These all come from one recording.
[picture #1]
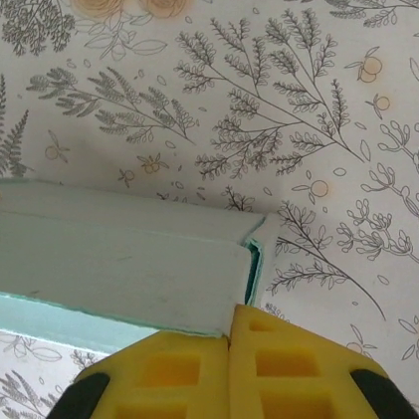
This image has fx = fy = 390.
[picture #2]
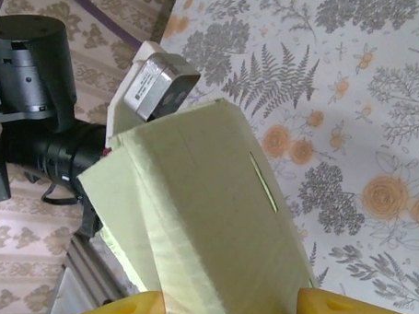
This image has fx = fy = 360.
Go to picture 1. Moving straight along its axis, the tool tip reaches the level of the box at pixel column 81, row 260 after 0.012 meters.
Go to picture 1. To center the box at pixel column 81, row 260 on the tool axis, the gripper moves 0.037 meters left and 0.011 meters up.
